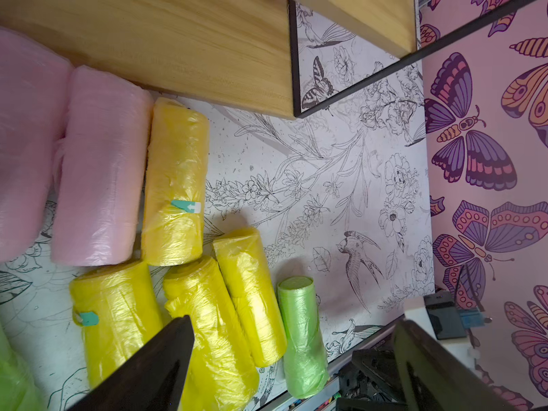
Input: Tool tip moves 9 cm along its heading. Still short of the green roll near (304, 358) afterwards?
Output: yes
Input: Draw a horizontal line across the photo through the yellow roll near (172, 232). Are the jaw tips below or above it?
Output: In the photo, the jaw tips are below the yellow roll near (172, 232).
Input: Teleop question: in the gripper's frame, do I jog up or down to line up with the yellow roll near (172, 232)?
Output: Shift down.
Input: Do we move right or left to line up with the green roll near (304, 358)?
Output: Hmm, right.
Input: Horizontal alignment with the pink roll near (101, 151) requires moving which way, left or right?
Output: That's left.
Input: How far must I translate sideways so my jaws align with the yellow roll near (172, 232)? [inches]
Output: It's 4.2 in left.
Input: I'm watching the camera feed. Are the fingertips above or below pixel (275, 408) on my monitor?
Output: In the photo, the fingertips are above pixel (275, 408).
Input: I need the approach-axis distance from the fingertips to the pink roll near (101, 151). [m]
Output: Around 0.112 m to go.
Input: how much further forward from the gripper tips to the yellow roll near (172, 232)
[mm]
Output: 108 mm in the pointing direction.
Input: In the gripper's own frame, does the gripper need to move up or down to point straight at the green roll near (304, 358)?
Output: Move the gripper down.
